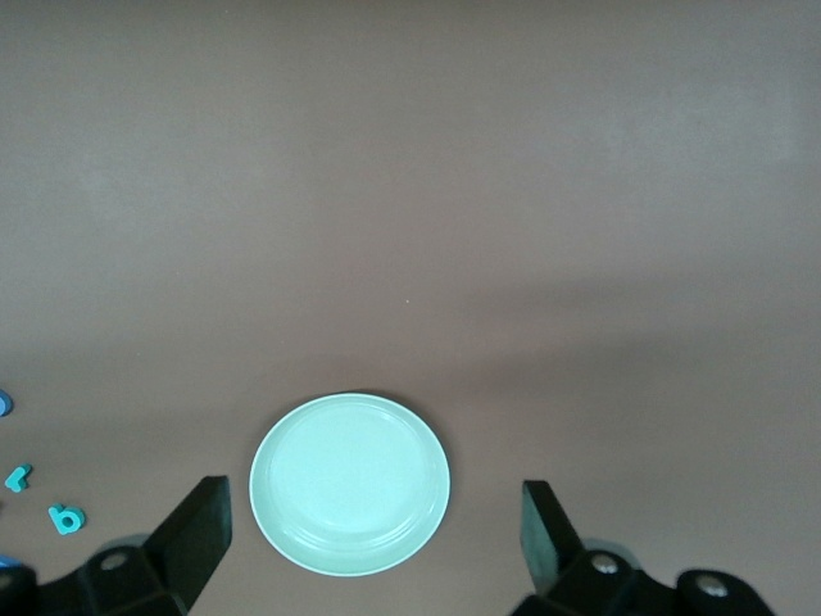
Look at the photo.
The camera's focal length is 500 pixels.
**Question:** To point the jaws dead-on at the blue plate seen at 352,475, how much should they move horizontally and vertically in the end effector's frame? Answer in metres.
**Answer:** left: 0.049m, down: 0.151m

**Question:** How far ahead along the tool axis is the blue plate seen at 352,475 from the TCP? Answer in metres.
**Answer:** ~0.333m

